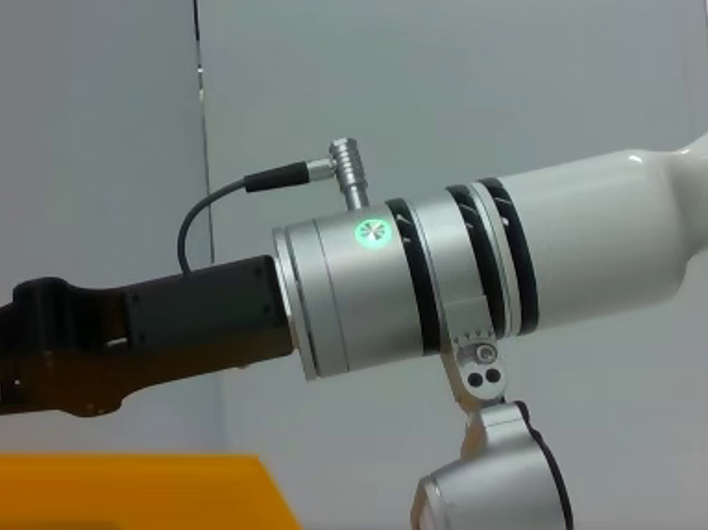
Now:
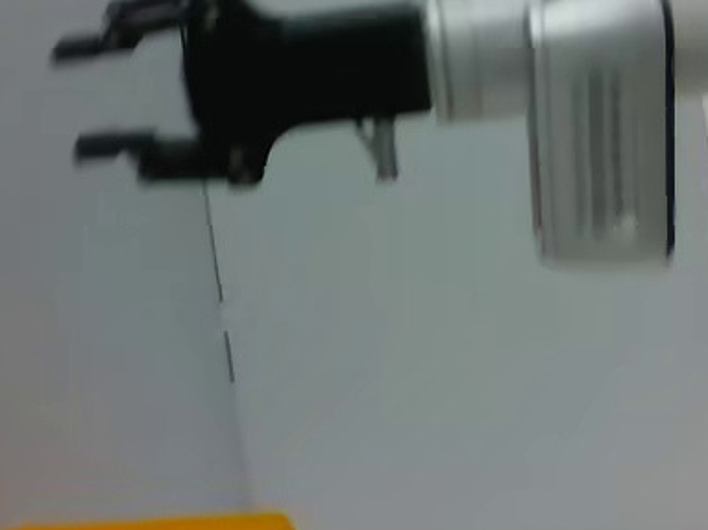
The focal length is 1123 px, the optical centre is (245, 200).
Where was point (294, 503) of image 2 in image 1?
[271, 454]
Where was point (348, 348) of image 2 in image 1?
hidden
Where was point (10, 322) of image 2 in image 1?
out of view
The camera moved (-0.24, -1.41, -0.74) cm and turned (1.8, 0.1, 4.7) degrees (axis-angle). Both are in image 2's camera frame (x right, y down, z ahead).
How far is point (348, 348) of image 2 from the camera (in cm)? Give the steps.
Same point in image 1: hidden, so can't triangulate
Estimated depth ≈ 91.7 cm
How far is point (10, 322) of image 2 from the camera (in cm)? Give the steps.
Same point in image 1: out of view, so can't triangulate
Estimated depth ≈ 70.8 cm
